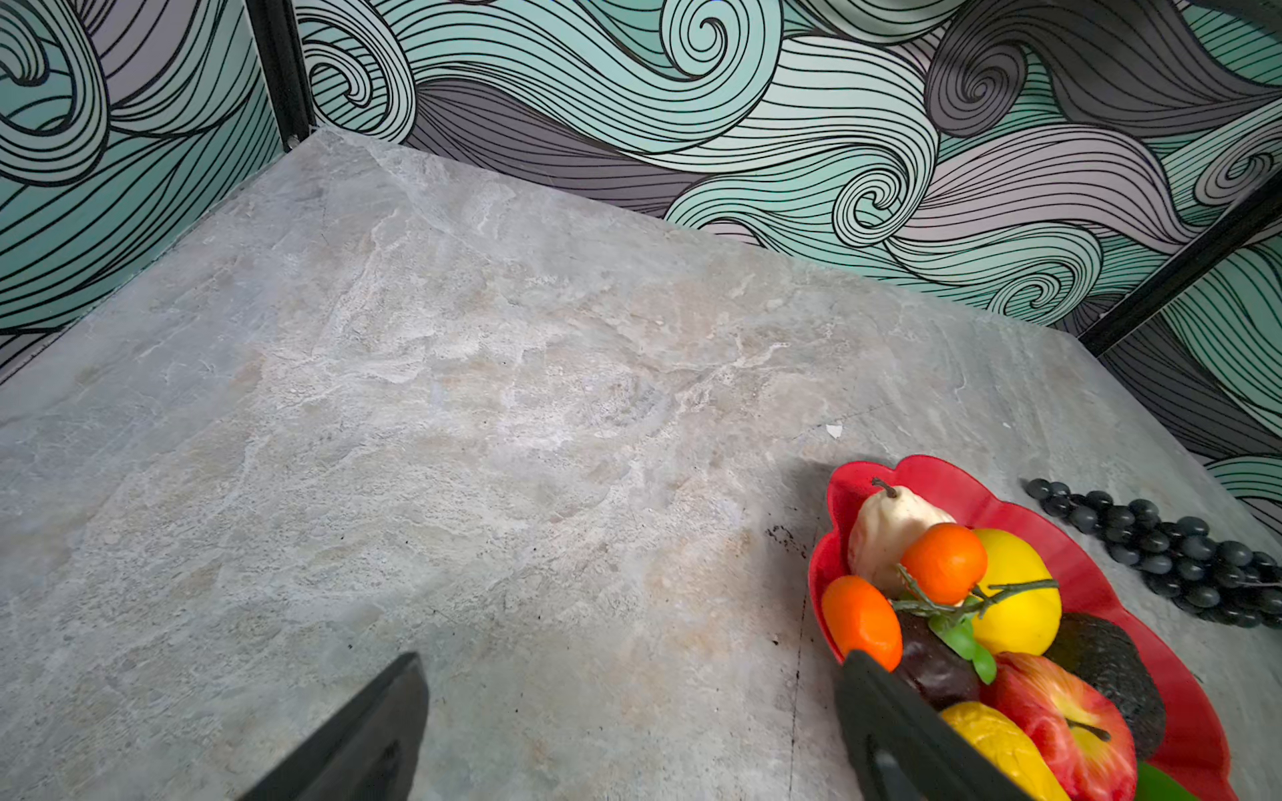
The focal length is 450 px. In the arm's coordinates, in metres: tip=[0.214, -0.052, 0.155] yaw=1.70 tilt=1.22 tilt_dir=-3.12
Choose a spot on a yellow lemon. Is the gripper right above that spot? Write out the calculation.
Yellow lemon: pixel (1017, 624)
Spot straight below the gripper: (538, 771)
Error right in the image ≈ 0.269 m
Error up in the image ≈ 0.064 m
Image right, in the arm's axes = (cos(yaw), sin(yaw)) = (cos(1.70), sin(1.70)) = (-0.129, 0.992)
Image up, in the arm's axes = (-sin(yaw), cos(yaw)) = (-0.992, -0.129)
Move = error right × image right + error up × image up = 0.269 × (-0.129, 0.992) + 0.064 × (-0.992, -0.129) = (-0.098, 0.259) m
Target = tip + move = (0.214, -0.052) + (-0.098, 0.259) = (0.116, 0.207) m
Length of the move = √((-0.098)² + 0.259²) = 0.277 m
Lined up (within 0.02 m)? 0.277 ≥ 0.02, so no
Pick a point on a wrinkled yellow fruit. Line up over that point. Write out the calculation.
Wrinkled yellow fruit: pixel (977, 721)
Spot straight below the gripper: (538, 771)
Error right in the image ≈ 0.185 m
Error up in the image ≈ 0.011 m
Image right, in the arm's axes = (cos(yaw), sin(yaw)) = (cos(1.70), sin(1.70)) = (-0.129, 0.992)
Image up, in the arm's axes = (-sin(yaw), cos(yaw)) = (-0.992, -0.129)
Move = error right × image right + error up × image up = 0.185 × (-0.129, 0.992) + 0.011 × (-0.992, -0.129) = (-0.035, 0.182) m
Target = tip + move = (0.214, -0.052) + (-0.035, 0.182) = (0.179, 0.130) m
Length of the move = √((-0.035)² + 0.182²) = 0.185 m
Lined up already (within 0.02 m)? 0.185 ≥ 0.02, so no
